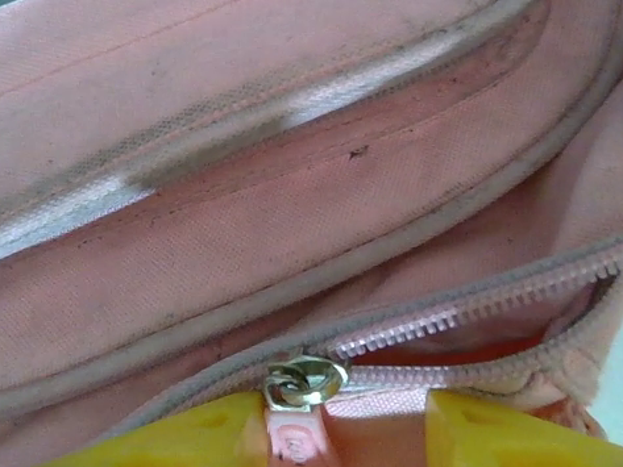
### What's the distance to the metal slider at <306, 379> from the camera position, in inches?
3.4 inches.

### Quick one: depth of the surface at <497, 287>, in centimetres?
8.0 centimetres.

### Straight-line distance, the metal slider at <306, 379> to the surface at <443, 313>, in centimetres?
2.5 centimetres.

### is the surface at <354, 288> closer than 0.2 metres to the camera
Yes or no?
Yes.

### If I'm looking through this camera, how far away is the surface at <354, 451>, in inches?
4.2 inches.

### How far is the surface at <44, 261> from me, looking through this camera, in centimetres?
11.0 centimetres.

